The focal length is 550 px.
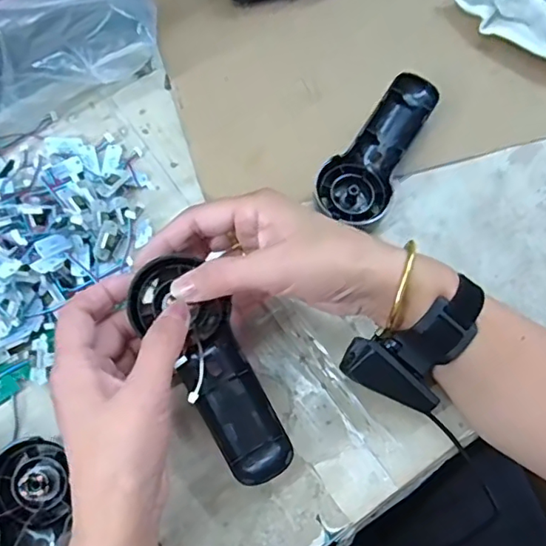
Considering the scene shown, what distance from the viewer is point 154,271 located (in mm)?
355

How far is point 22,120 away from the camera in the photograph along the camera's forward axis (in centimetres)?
50.5

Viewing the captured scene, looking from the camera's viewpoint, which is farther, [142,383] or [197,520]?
[197,520]

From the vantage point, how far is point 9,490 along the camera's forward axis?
36.5 cm

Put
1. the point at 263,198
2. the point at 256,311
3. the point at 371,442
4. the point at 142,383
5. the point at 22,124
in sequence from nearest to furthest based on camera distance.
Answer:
the point at 142,383 → the point at 263,198 → the point at 371,442 → the point at 256,311 → the point at 22,124

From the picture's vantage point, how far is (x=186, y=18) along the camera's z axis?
548 mm

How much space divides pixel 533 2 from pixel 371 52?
0.14 meters

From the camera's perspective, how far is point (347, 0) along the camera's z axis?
55.7 cm

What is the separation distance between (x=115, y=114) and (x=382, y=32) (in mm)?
254

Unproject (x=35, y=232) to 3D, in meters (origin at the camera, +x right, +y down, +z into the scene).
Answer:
(-0.169, -0.025, 0.432)

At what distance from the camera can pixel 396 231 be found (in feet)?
1.48

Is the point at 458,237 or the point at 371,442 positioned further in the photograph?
the point at 458,237

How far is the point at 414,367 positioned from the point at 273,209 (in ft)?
0.45

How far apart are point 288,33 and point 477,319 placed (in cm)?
34.1

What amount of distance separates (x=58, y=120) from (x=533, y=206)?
40.7 centimetres

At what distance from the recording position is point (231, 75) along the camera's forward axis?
526mm

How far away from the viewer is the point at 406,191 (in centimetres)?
46.3

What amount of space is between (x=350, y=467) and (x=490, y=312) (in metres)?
0.15

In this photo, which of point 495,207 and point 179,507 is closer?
point 179,507

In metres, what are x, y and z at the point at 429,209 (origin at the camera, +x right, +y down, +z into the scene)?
(0.130, -0.050, 0.453)

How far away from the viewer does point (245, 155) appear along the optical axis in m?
0.49

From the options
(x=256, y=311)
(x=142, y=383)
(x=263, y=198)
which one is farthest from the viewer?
(x=256, y=311)

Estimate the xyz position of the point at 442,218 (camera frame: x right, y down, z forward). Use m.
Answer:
(0.141, -0.043, 0.449)
